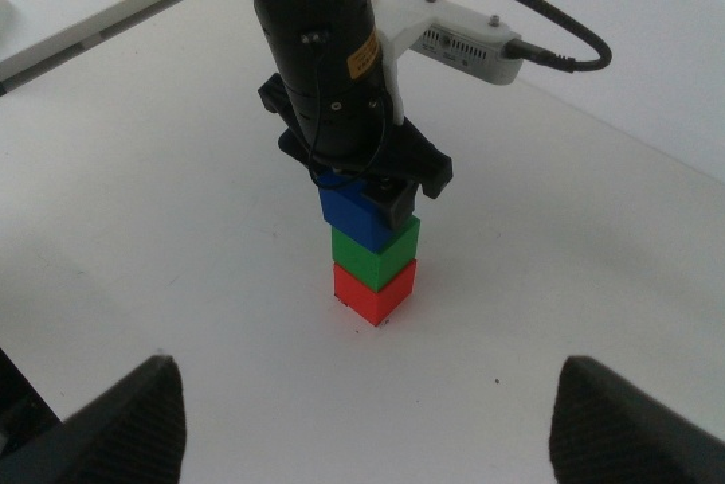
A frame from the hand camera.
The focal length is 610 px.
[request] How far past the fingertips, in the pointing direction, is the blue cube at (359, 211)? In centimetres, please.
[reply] 28.5cm.
